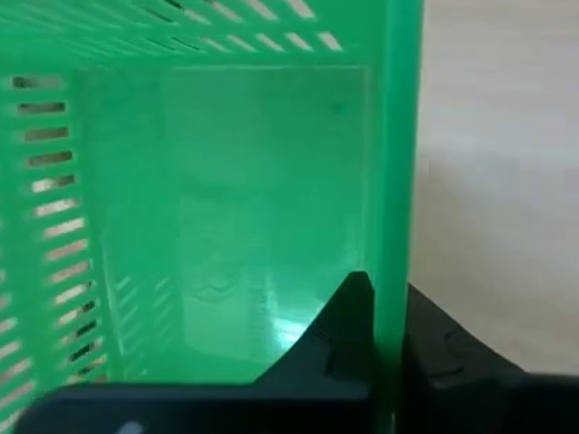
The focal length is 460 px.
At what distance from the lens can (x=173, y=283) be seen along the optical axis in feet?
0.670

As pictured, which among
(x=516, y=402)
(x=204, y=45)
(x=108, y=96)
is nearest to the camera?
(x=516, y=402)

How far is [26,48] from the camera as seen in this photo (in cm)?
15.6

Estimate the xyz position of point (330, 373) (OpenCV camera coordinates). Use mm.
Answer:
(5, 21, 60)

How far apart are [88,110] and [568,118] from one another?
7.49 inches

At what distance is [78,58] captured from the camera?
0.580 feet

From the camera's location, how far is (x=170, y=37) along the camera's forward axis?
14.2 centimetres

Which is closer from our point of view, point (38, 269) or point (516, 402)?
point (516, 402)

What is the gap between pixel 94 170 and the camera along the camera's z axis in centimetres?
19.9

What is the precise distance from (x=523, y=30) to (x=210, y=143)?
132 millimetres

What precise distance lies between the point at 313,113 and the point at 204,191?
0.184 ft

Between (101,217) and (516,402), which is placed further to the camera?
(101,217)

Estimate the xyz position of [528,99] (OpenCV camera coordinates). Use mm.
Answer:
(93, -45, 170)

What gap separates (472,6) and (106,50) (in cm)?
14.3

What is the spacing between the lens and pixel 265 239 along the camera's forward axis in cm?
18.8

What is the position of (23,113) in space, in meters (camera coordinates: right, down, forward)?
(-0.098, -0.038, 0.173)

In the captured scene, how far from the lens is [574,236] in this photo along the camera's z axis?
15.9 centimetres

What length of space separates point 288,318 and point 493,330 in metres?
0.081

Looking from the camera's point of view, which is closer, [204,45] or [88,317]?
[204,45]

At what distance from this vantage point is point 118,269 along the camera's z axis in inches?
8.18

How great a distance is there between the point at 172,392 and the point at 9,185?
165 mm

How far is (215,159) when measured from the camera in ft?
0.611

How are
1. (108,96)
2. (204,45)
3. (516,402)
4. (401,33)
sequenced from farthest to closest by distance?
(108,96), (204,45), (401,33), (516,402)
